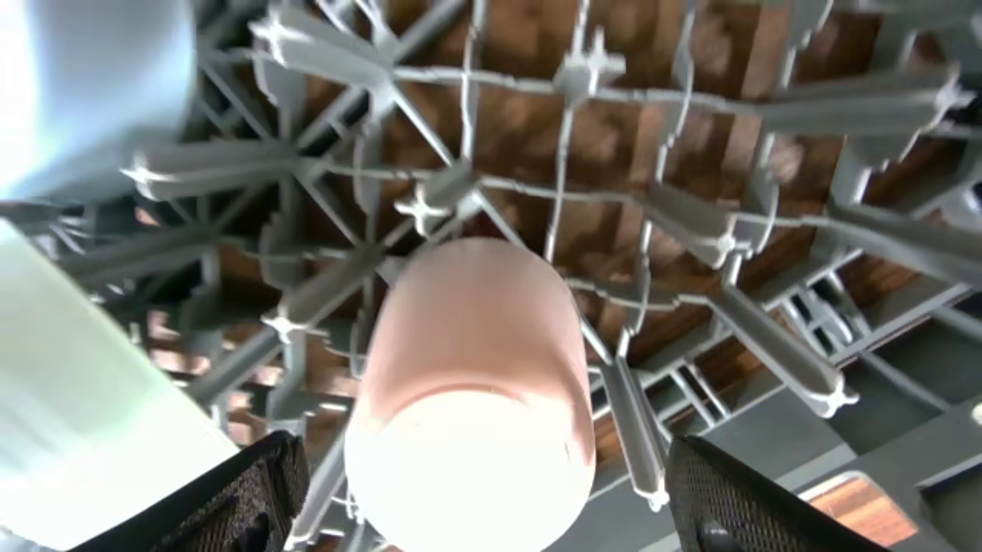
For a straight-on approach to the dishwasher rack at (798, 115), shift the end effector 10.0 centimeters to the right and 5.2 centimeters up.
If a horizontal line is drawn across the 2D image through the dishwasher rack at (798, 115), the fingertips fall below it.
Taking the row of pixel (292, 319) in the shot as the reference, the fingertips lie below it.
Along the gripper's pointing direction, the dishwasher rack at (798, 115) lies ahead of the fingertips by 9.6 centimeters.
